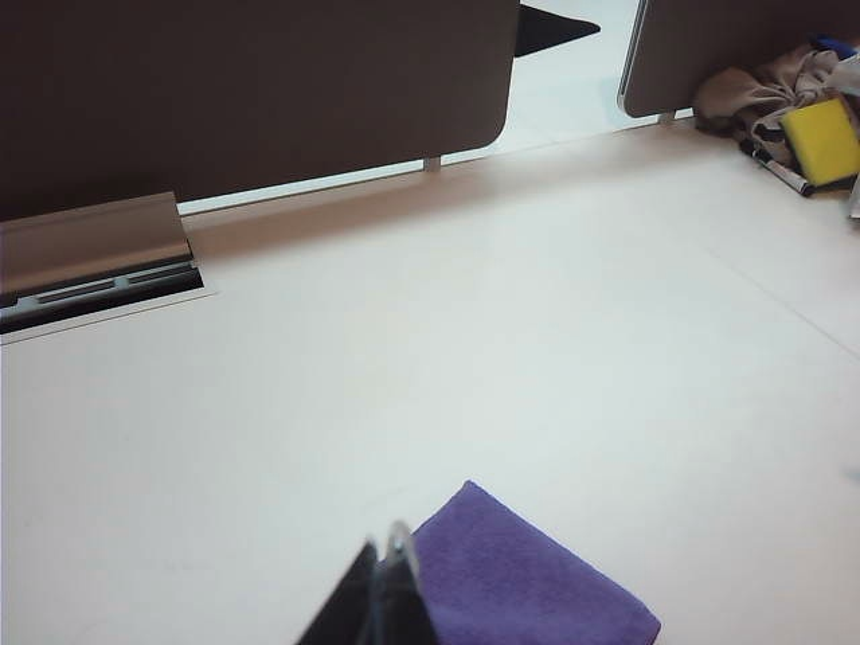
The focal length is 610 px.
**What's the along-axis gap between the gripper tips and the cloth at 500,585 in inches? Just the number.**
7.1

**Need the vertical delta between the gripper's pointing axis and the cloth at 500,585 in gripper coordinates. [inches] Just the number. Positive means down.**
9.2

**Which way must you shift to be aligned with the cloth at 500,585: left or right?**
right

